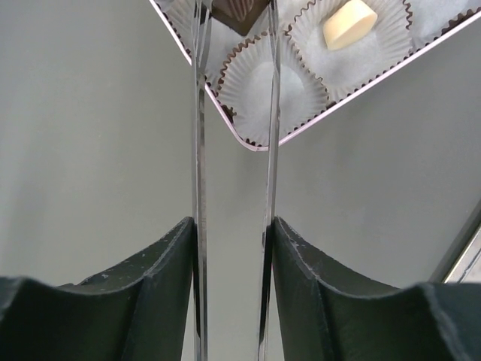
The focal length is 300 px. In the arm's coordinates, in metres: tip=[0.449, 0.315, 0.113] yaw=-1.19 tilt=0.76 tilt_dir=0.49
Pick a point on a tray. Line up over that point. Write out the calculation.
Tray: at (458, 26)
Going straight down, the gripper lands at: (245, 195)
Gap right in the image ~ 0.120 m
Gap up in the image ~ 0.105 m
Image right, in the arm's axes = (cos(yaw), sin(yaw)) = (cos(-1.19), sin(-1.19)) = (0.372, -0.928)
Image up, in the arm's axes = (-sin(yaw), cos(yaw)) = (0.928, 0.372)
Move = gap right * image right + gap up * image up = 0.120 * (0.372, -0.928) + 0.105 * (0.928, 0.372) = (0.142, -0.072) m
New position = tip + move = (0.449, 0.315) + (0.142, -0.072) = (0.591, 0.243) m
Length of the move = sqrt(0.142**2 + (-0.072)**2) = 0.159 m
Lined up to begin with (within 0.02 m)? 0.159 >= 0.02, so no
